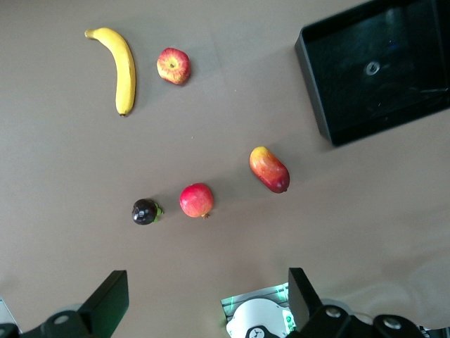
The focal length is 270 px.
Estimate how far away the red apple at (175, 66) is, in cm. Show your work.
Actual size: about 7.0 cm
Opposite edges: (158, 58), (190, 73)
Apparent size = sqrt((190 - 158)^2 + (73 - 58)^2) = 35 px
Depth = focal length * actual size / apparent size = 270 * 7.0 / 35 = 54.0 cm
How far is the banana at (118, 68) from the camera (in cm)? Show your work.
Actual size: about 16.7 cm
Opposite edges: (101, 27), (133, 102)
Apparent size = sqrt((133 - 101)^2 + (102 - 27)^2) = 82 px
Depth = focal length * actual size / apparent size = 270 * 16.7 / 82 = 55.0 cm
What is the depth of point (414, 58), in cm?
60.0
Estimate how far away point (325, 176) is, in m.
0.669
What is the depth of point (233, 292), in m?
0.748
